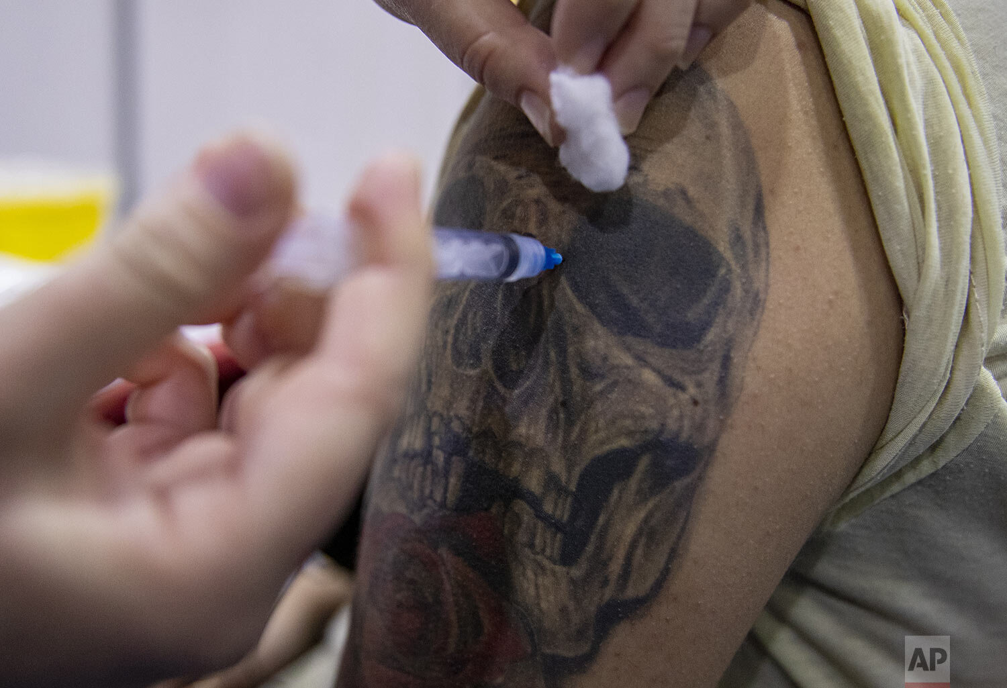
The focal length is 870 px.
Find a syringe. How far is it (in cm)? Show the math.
Location: (450, 249)
Opposite edges: (273, 251), (561, 257)
Apparent span = √((561 - 273)² + (257 - 251)²) = 288 px
True span ≈ 6.5 cm
Depth = focal length × true span / apparent span = 870 × 6.5 / 288 = 19.6 cm
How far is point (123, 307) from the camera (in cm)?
14.3
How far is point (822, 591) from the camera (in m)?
0.261
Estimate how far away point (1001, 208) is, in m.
0.226
